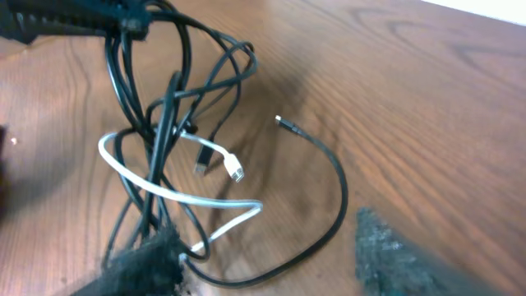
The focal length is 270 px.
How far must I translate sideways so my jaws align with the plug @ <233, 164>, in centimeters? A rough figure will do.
left: 3 centimeters
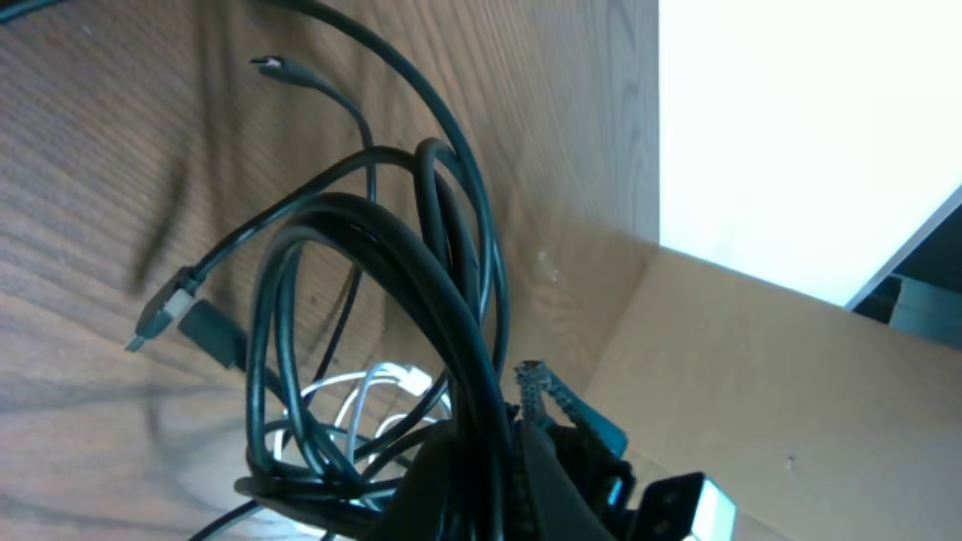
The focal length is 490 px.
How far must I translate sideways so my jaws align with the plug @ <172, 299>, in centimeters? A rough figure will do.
left: 13 centimeters
